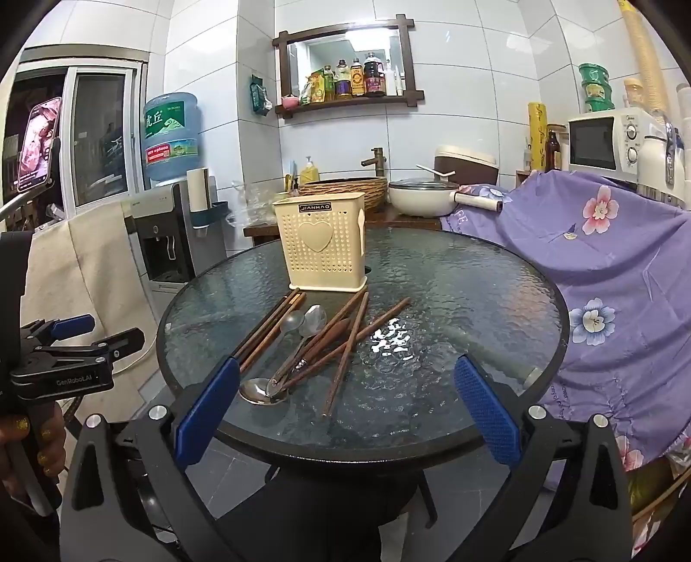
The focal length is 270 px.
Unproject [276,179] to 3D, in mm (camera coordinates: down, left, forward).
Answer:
(-537, 370, 1330)

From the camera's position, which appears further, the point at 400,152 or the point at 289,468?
the point at 400,152

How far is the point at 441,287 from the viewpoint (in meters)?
0.437

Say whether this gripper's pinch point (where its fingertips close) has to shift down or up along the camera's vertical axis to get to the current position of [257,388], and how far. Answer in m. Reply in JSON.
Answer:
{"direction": "down", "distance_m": 0.064}

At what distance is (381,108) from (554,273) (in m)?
1.116

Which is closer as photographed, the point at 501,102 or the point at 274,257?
the point at 274,257

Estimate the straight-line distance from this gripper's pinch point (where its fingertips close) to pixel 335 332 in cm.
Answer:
19.4

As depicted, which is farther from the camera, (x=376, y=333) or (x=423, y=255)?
(x=423, y=255)

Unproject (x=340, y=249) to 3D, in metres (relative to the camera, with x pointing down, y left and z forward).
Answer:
(-0.046, 0.008, 0.420)

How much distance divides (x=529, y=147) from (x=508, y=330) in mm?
1263

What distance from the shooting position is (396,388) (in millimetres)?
244

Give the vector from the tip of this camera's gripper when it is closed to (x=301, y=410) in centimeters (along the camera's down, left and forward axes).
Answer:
(8.7, 4.3, 9.7)

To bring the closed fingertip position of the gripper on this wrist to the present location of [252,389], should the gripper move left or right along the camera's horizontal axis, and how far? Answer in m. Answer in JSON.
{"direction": "left", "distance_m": 0.086}

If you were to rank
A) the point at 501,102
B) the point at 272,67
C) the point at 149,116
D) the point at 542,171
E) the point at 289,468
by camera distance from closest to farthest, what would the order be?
1. the point at 289,468
2. the point at 149,116
3. the point at 542,171
4. the point at 501,102
5. the point at 272,67

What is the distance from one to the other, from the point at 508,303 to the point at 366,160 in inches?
40.08

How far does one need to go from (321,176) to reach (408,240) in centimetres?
85.6

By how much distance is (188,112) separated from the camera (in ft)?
2.693

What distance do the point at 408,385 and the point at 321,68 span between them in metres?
1.443

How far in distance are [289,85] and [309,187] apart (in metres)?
0.738

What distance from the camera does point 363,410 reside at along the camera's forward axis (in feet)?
0.733

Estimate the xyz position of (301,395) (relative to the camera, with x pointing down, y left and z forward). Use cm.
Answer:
(11.6, 4.4, 24.5)

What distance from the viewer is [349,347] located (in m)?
0.299

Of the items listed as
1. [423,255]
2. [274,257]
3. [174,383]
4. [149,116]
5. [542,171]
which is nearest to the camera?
[174,383]

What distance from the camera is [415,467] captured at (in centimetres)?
17.2

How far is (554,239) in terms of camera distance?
2.038 ft

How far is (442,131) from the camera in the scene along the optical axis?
1.143 meters

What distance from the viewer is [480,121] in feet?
3.502
